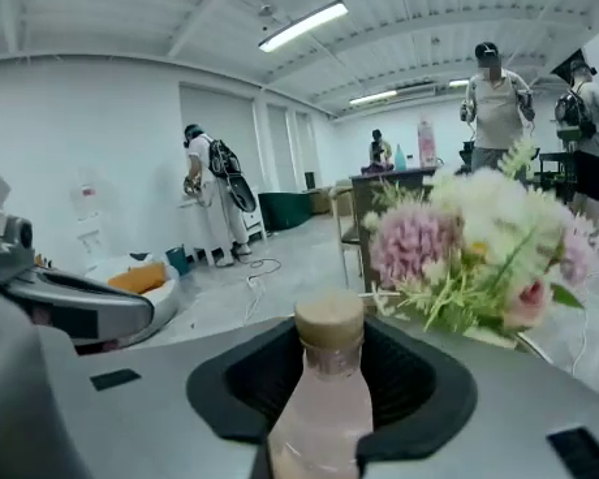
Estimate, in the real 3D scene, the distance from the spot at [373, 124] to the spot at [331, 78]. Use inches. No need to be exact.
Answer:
67in
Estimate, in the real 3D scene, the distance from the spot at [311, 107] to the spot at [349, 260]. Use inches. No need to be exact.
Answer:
171in
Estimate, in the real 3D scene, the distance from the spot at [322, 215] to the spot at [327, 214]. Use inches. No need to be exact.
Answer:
5in
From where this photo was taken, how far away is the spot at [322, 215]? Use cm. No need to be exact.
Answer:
378cm
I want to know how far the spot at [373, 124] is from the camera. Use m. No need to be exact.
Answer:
4.27m
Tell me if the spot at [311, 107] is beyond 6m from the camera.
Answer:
No
